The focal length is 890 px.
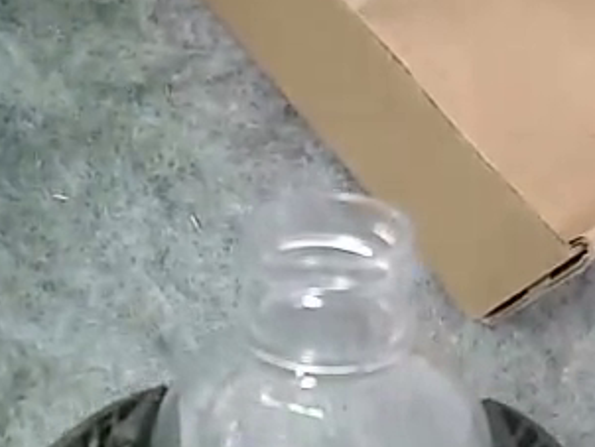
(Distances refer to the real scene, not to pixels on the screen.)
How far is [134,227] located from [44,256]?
0.022 metres

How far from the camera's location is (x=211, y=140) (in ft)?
0.756

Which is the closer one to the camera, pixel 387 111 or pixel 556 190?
pixel 387 111

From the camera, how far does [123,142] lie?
0.738 feet

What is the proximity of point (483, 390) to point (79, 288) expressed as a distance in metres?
0.102

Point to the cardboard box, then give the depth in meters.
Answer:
(343, 99), 0.212 meters

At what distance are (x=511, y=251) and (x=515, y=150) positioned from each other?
6.3cm

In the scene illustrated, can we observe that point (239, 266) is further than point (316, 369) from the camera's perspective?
Yes

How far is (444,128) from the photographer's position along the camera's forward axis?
185mm

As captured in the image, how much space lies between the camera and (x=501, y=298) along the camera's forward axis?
0.675ft

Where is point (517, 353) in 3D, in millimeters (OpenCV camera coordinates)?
(56, 33, 225)

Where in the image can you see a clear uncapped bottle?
(328, 377)

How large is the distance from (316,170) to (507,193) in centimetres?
6.5

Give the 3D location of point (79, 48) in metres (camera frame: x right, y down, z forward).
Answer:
(-0.056, -0.045, 0.232)

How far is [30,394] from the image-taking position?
0.649ft

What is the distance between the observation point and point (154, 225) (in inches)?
8.61

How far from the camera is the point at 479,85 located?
0.828 ft

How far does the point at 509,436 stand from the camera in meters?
0.121

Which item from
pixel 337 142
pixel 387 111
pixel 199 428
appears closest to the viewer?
pixel 199 428
